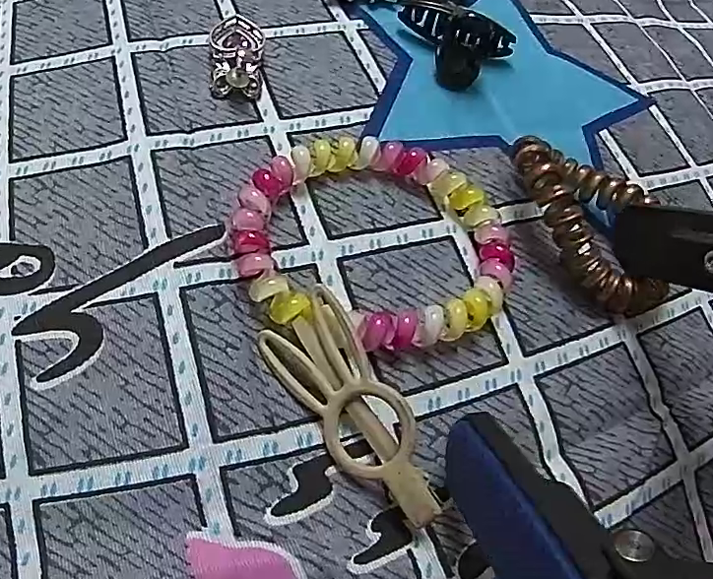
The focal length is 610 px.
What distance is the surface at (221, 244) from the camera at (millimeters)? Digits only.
143
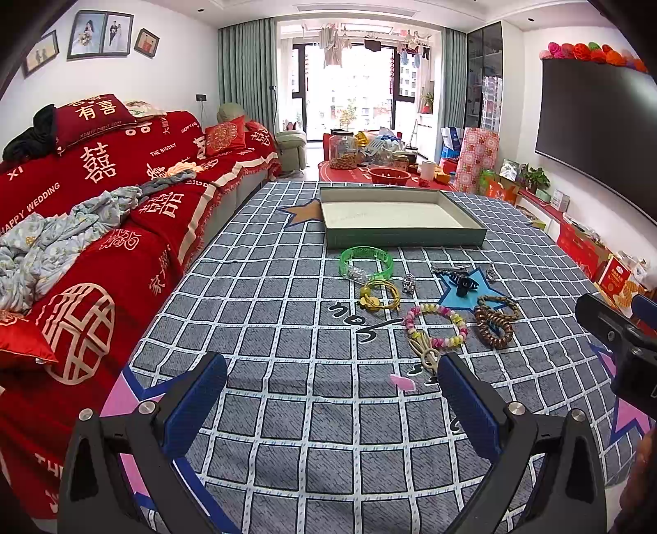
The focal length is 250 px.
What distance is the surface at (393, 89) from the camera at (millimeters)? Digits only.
3636
